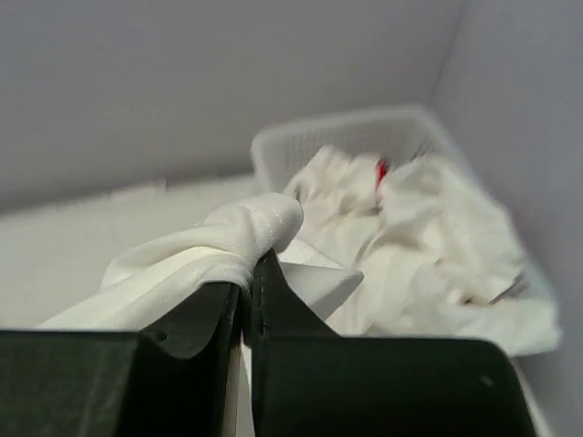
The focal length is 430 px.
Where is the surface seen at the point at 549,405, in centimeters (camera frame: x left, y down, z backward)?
(-28.9, 21.0, -49.7)

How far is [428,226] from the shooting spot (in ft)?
1.608

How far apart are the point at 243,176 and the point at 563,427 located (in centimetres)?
49.7

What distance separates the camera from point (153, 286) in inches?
4.62

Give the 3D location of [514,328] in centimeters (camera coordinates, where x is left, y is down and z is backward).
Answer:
(-20.5, 10.2, -40.5)

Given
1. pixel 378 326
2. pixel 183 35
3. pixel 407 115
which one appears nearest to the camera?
pixel 378 326

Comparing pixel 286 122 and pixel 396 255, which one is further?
pixel 286 122

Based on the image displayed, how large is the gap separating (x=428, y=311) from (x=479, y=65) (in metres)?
0.327

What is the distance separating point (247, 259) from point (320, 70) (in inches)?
19.89

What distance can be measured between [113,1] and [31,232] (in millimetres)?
333

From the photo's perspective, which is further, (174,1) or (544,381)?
(544,381)

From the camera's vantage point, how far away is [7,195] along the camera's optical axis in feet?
2.052

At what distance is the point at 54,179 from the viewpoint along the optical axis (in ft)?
2.046

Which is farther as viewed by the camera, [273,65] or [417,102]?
[417,102]

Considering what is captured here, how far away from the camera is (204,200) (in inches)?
24.24

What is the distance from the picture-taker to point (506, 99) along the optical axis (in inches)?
20.09

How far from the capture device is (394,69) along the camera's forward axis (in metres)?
0.610

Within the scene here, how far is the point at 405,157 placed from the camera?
0.661 meters

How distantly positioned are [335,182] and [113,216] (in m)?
0.318

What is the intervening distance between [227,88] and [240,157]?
12.7 centimetres

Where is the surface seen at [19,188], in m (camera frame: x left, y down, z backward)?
(0.409, -0.045, -0.621)

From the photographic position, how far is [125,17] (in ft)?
1.503

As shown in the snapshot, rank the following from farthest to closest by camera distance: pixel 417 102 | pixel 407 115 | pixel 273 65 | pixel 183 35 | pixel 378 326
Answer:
pixel 417 102 > pixel 407 115 > pixel 273 65 > pixel 183 35 > pixel 378 326
